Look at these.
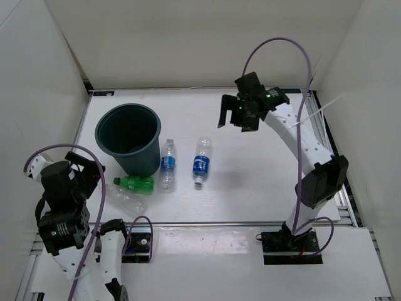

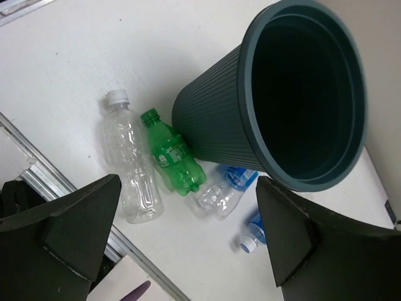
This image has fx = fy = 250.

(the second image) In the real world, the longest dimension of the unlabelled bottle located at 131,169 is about 0.21 metres.
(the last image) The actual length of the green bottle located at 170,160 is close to 0.16 metres.
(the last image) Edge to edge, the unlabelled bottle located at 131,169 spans 0.06 metres.
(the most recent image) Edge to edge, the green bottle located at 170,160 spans 0.06 metres.
